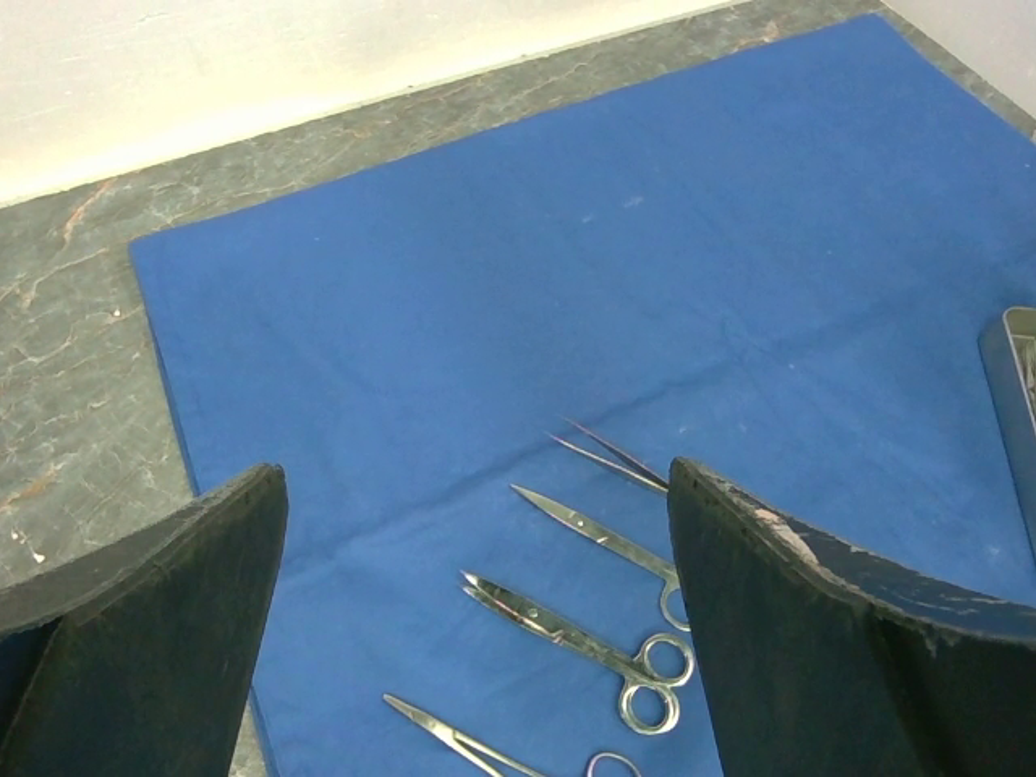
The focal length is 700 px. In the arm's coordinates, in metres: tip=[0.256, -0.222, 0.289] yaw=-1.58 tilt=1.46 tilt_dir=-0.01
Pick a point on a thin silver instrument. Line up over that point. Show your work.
Thin silver instrument: at (556, 510)
Going straight down, the gripper lands at: (480, 699)
Error right in the image ≈ 0.047 m
Error up in the image ≈ 0.106 m
Image right, in the arm's axes = (cos(yaw), sin(yaw)) = (cos(-1.58), sin(-1.58)) = (-0.009, -1.000)
Image up, in the arm's axes = (-sin(yaw), cos(yaw)) = (1.000, -0.009)
Move = error right · image right + error up · image up = 0.047 · (-0.009, -1.000) + 0.106 · (1.000, -0.009) = (0.106, -0.048) m
New position = tip + move = (0.256, -0.222) + (0.106, -0.048) = (0.362, -0.270) m
Distance to move = √(0.106² + (-0.048)²) = 0.116 m
Lined up to begin with (within 0.02 m)? 0.116 ≥ 0.02, so no
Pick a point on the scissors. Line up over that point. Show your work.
Scissors: at (536, 619)
Going straight down, the gripper lands at: (480, 699)
Error right in the image ≈ 0.033 m
Error up in the image ≈ 0.041 m
Image right, in the arm's axes = (cos(yaw), sin(yaw)) = (cos(-1.58), sin(-1.58)) = (-0.009, -1.000)
Image up, in the arm's axes = (-sin(yaw), cos(yaw)) = (1.000, -0.009)
Move = error right · image right + error up · image up = 0.033 · (-0.009, -1.000) + 0.041 · (1.000, -0.009) = (0.041, -0.033) m
New position = tip + move = (0.256, -0.222) + (0.041, -0.033) = (0.297, -0.255) m
Distance to move = √(0.041² + (-0.033)²) = 0.053 m
Lined up to begin with (within 0.02 m)? 0.053 ≥ 0.02, so no
